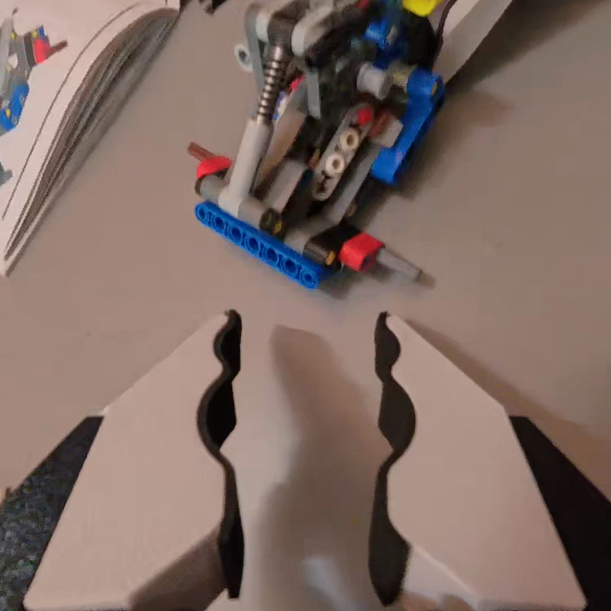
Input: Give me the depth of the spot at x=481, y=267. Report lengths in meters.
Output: around 0.161 m
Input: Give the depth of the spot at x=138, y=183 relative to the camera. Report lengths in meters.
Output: around 0.207 m
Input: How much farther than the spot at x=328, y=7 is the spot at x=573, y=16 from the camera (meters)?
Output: around 0.049 m
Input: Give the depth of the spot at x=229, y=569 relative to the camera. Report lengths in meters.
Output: around 0.069 m
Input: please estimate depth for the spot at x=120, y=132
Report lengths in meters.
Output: around 0.217 m
